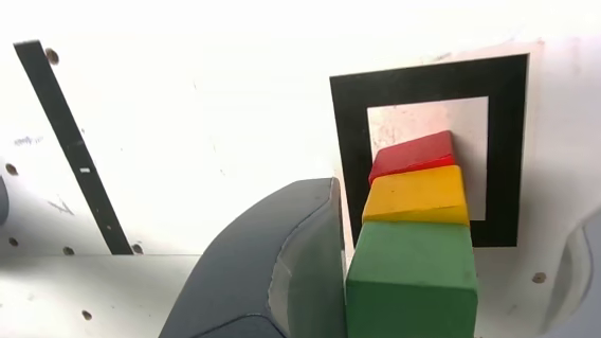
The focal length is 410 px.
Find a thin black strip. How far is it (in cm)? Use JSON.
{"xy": [73, 146], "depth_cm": 27.4}
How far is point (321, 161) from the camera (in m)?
0.242
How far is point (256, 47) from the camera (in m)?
0.219
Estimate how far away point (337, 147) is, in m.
0.236
